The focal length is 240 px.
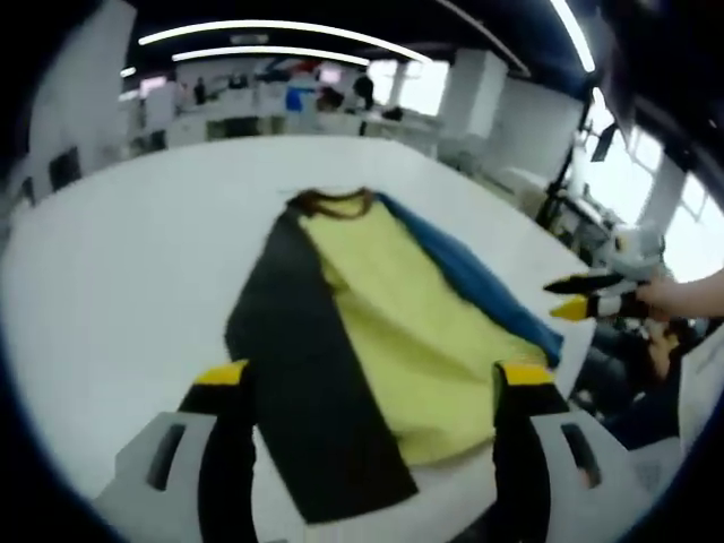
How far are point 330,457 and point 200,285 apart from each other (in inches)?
9.06

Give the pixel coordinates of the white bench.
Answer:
(113,272)

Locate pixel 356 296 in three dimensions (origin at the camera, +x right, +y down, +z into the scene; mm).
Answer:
(-15, 33, 244)

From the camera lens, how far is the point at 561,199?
2.103ft

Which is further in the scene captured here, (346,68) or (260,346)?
(346,68)

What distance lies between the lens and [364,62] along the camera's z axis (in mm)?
5799

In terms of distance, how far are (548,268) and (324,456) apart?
54.7 centimetres

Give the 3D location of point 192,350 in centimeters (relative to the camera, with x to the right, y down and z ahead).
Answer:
(-17.0, 8.2, 17.1)

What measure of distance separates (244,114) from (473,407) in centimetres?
247.6

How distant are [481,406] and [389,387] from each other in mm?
90

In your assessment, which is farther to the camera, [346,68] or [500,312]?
[346,68]

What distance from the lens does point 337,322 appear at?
22.2 cm

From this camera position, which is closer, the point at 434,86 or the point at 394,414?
the point at 394,414

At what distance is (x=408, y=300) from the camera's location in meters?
0.27

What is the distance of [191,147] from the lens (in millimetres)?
647

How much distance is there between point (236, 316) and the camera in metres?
0.21

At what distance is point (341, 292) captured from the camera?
255 millimetres

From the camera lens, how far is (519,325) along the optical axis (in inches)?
10.29
